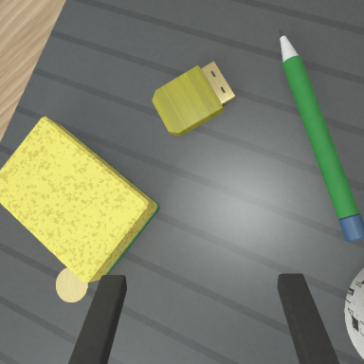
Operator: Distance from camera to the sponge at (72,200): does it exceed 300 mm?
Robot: No
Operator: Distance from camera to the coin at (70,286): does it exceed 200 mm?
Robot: Yes
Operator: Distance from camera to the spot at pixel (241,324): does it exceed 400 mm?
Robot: No
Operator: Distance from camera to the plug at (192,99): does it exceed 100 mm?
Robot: Yes
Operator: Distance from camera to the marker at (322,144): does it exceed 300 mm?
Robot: No
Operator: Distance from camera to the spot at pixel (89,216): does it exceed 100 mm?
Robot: Yes
